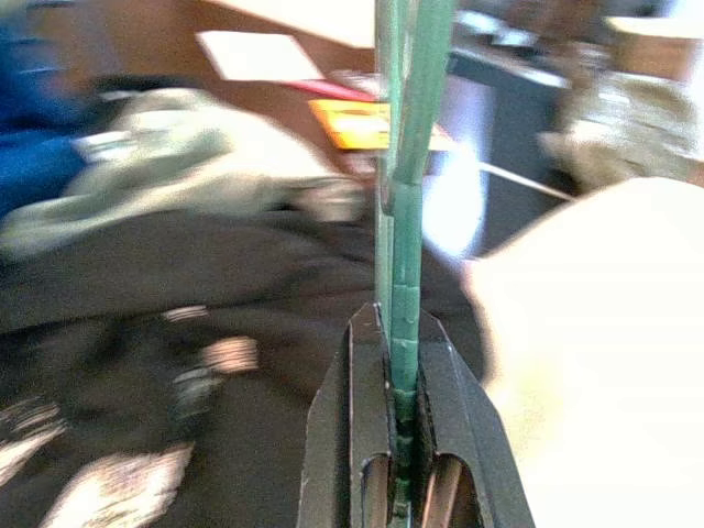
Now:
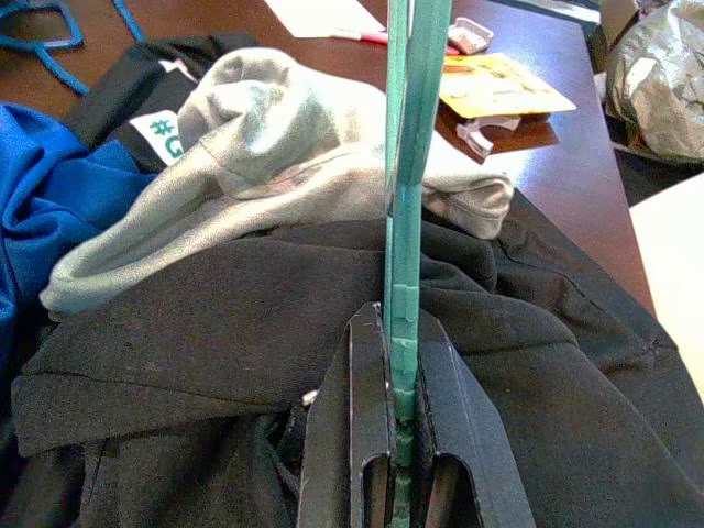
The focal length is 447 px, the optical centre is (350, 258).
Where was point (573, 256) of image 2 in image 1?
[422, 258]
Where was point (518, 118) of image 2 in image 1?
hidden
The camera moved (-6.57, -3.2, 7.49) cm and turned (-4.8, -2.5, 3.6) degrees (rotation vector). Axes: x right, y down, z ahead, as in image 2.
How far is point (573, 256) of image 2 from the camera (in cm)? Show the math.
In image 1: (422, 258)
Lens distortion: small
Corrected for the turn = (422, 258) rotated by (4.8, 2.5, -3.6) degrees = (441, 215)
Shift in x = 441 - 573 = -132 px
Pixels from centre = 441 - 350 = 91 px
Depth = (focal length * move right - pixels from centre * move ahead) / shift = (447 * (-6.57) - 91 * 7.49) / (-132) = (-2936.79 - 681.59) / (-132) = -3618.38 / (-132) = 27.4 cm
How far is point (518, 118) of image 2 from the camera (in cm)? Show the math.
In image 1: hidden, so can't triangulate
Depth by eye ~ 37.3 cm
